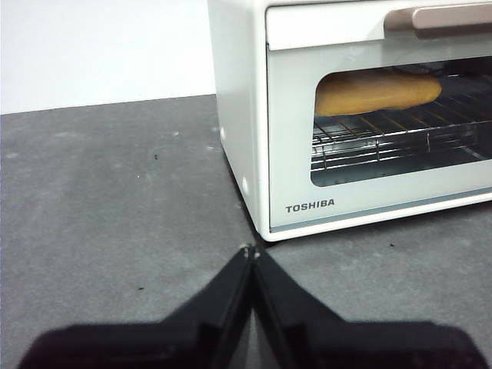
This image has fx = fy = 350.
In the wrist camera view, aligning the jaws with the corn located at [376, 91] takes a move of 117 mm to the right and 38 mm up.
The corn located at [376, 91] lies at roughly 333 mm from the camera.
